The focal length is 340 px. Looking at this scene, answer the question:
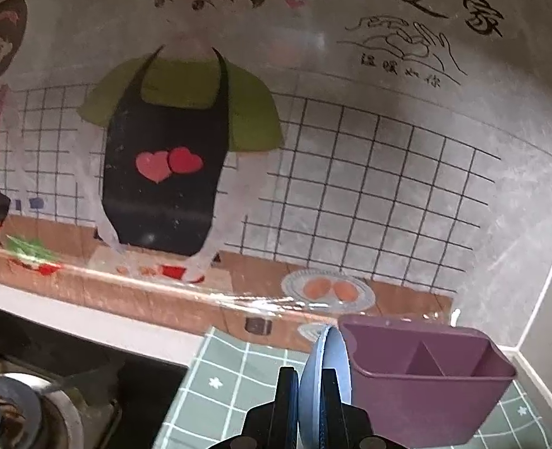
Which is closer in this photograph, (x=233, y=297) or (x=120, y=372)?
(x=120, y=372)

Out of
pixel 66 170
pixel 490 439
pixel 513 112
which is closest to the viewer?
pixel 490 439

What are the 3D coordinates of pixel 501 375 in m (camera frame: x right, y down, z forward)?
(0.242, 0.152, 0.283)

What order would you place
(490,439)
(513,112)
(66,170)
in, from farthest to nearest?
(66,170)
(513,112)
(490,439)

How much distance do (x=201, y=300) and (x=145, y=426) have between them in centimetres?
18.6

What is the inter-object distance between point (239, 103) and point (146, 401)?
33.3 centimetres

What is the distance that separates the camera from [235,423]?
296 mm

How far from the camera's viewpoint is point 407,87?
0.350 metres

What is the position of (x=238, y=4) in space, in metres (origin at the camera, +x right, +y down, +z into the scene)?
(-0.049, -0.263, 0.344)

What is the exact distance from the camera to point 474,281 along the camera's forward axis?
0.393 m

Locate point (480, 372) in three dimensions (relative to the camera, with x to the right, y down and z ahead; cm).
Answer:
(23.8, 16.4, 31.8)

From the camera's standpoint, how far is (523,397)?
0.330 m

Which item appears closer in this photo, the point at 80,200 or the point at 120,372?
the point at 120,372

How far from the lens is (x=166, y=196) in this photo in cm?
40.7

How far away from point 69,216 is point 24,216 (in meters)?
0.101

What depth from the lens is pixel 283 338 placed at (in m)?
0.422

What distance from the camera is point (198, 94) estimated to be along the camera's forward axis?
375 mm

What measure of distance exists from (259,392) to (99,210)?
31.1cm

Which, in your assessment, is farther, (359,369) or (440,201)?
(440,201)

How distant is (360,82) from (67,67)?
384 mm

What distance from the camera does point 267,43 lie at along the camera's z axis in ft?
1.161

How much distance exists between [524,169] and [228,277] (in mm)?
406

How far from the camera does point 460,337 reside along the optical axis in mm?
327
